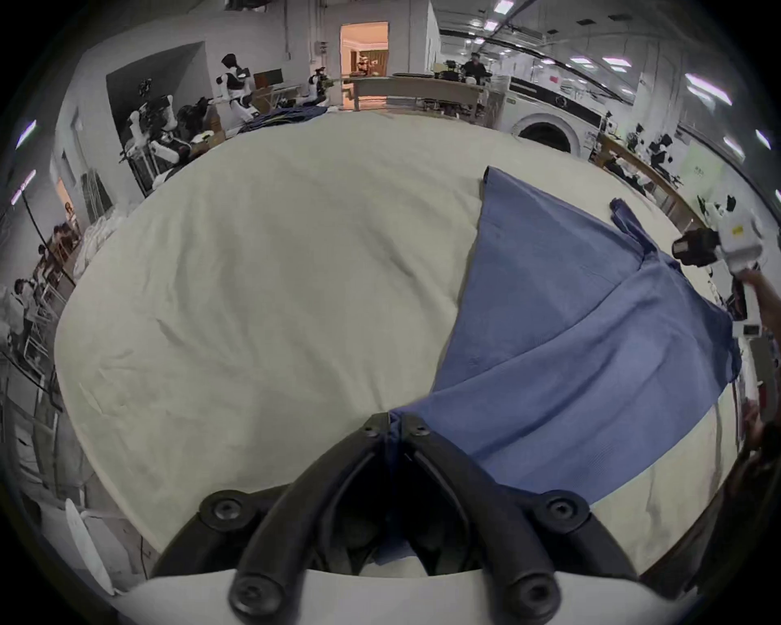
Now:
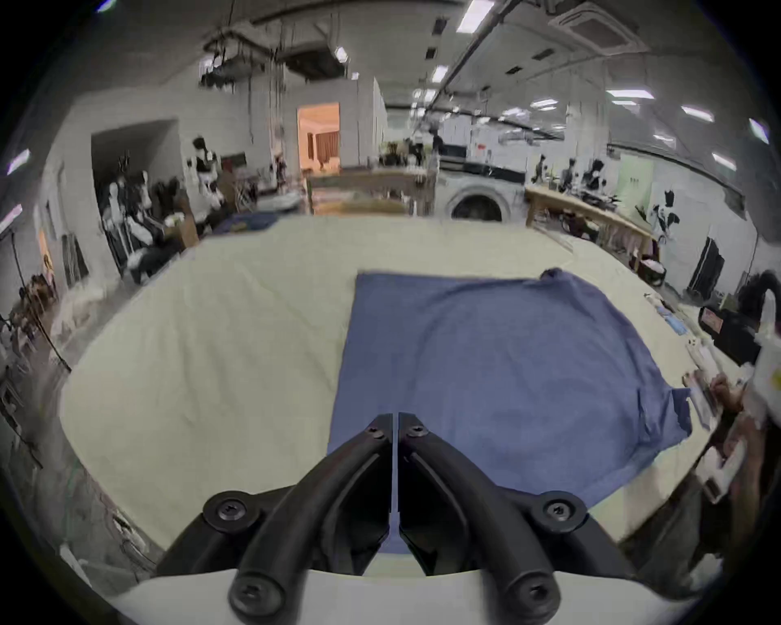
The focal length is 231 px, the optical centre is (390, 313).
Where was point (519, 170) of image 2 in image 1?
[594, 111]
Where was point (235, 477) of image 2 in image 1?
[221, 417]
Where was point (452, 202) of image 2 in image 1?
[517, 126]
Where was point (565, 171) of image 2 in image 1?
[631, 134]
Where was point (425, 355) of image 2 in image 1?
[532, 253]
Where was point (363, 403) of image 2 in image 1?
[454, 302]
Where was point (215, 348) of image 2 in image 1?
[226, 224]
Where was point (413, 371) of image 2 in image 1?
[522, 269]
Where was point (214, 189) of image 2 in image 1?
[247, 104]
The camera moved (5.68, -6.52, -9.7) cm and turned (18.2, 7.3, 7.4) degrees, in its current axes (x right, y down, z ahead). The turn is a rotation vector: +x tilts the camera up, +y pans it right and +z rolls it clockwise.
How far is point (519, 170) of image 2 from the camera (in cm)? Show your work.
Match in image 1: (594, 111)
Lens distortion: too large to triangulate
Estimated depth ≈ 111.7 cm
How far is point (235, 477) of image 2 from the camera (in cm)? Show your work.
Match in image 1: (221, 417)
Lens distortion: too large to triangulate
Estimated depth ≈ 16.6 cm
